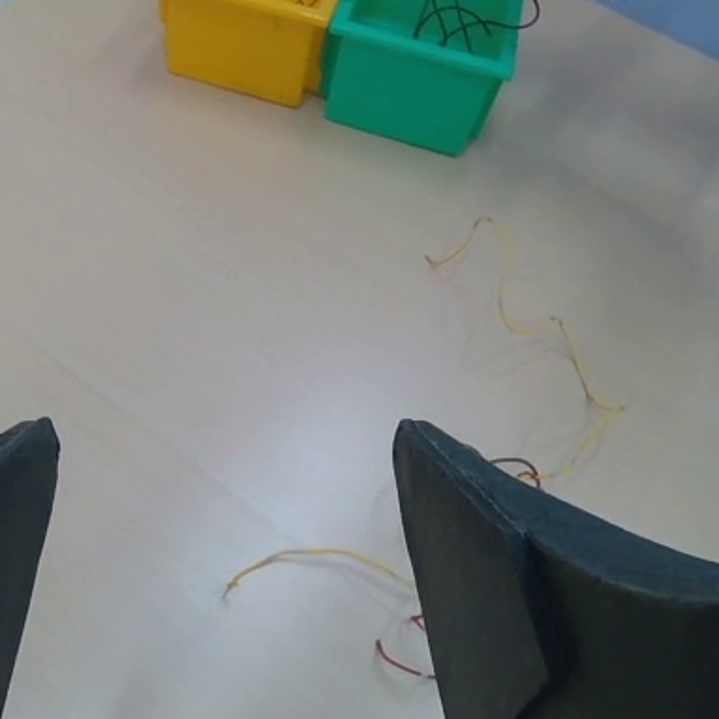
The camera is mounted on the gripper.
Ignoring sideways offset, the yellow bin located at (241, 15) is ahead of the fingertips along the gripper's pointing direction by 39.4 cm.
